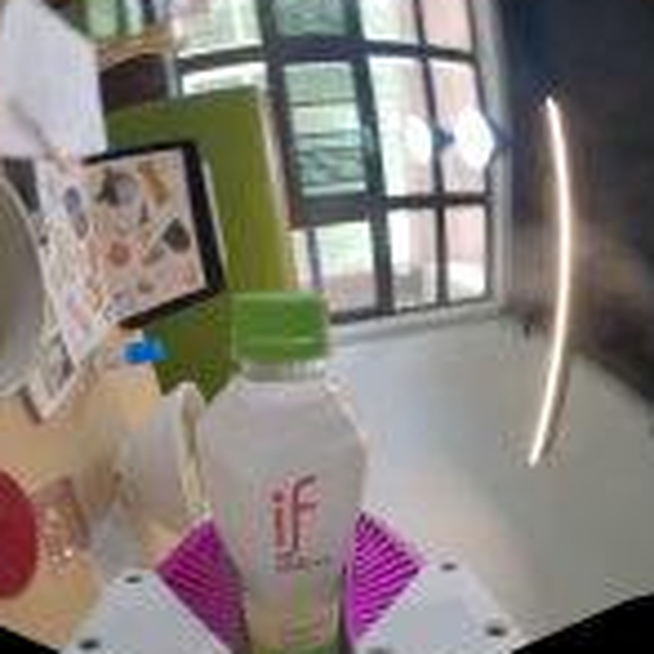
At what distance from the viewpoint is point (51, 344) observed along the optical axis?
0.913 feet

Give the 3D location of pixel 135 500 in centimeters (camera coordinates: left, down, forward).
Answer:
(20.4, 18.6, 35.4)

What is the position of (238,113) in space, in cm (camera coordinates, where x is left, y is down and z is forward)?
(22.9, -60.0, 94.6)

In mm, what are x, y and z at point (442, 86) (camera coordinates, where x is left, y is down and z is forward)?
(-1024, -2034, 2714)

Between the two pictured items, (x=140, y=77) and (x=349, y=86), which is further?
(x=349, y=86)

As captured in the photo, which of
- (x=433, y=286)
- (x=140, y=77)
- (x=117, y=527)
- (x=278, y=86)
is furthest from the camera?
(x=433, y=286)

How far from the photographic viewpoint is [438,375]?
2469 mm

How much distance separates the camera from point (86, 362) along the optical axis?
354mm

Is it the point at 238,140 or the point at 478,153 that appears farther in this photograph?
the point at 478,153

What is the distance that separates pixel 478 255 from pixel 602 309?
1.417 m

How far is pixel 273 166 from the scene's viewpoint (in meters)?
1.077

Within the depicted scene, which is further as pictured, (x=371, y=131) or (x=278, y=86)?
(x=371, y=131)

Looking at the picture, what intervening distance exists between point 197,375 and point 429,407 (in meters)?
1.427

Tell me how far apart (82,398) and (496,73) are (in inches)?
140.10

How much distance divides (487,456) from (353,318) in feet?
6.516

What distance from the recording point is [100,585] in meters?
0.244

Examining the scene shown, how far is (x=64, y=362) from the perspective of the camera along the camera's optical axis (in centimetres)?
29.5

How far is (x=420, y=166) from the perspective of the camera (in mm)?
3015

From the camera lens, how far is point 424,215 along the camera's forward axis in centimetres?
319.9

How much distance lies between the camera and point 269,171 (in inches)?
40.61

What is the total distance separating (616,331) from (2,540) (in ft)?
9.876

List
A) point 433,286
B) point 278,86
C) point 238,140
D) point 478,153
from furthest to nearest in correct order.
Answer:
point 433,286, point 278,86, point 478,153, point 238,140

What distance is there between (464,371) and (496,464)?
0.926m
